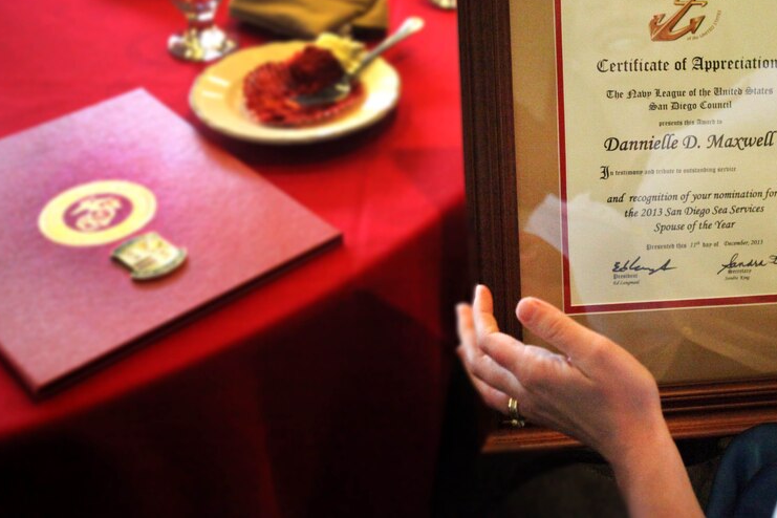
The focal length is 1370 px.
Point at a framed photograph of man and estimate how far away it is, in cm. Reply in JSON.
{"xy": [696, 92], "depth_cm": 94.7}
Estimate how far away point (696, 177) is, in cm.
95.6
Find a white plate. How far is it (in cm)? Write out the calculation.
Position in the image: (241, 126)
Edges: (191, 95), (396, 103)
Apparent span = sqrt((396 - 191)^2 + (103 - 95)^2) = 205 px
True span: about 17.7 cm
Distance from the camera = focal length * true span / apparent span = 1370 * 17.7 / 205 = 118.3 cm
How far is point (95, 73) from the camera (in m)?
1.252
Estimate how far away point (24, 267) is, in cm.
100.1
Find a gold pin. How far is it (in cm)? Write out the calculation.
Position in the image: (149, 256)
Edges: (112, 255), (187, 258)
Apparent span = sqrt((187 - 112)^2 + (258 - 255)^2) = 75 px
True span: about 5.5 cm
Distance from the camera = focal length * true span / apparent span = 1370 * 5.5 / 75 = 100.5 cm
